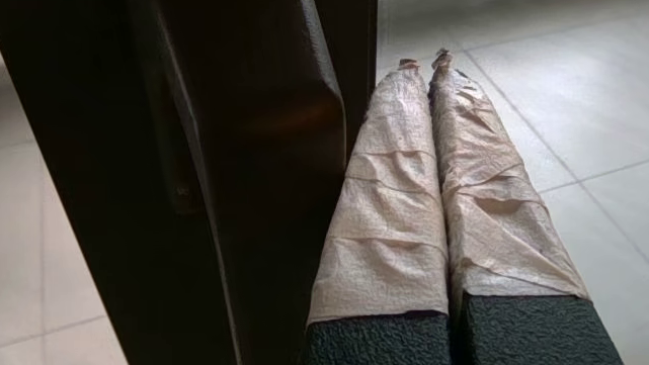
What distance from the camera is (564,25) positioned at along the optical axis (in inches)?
76.65

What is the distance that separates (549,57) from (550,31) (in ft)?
0.409

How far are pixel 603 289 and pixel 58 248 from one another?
111.2 cm

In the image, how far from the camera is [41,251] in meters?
1.375

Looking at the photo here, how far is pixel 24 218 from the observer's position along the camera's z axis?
1.422m

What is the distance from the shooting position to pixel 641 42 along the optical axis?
1.897 m

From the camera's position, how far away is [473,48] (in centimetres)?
185.9

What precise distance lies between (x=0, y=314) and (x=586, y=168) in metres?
1.295

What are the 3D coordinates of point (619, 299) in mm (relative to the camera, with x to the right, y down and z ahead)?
(608, 241, 1351)

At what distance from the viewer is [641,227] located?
1464 millimetres

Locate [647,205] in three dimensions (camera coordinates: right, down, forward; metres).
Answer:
(0.751, 0.054, 1.501)

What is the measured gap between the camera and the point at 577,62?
183.4 centimetres

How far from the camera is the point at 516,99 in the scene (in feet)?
5.657
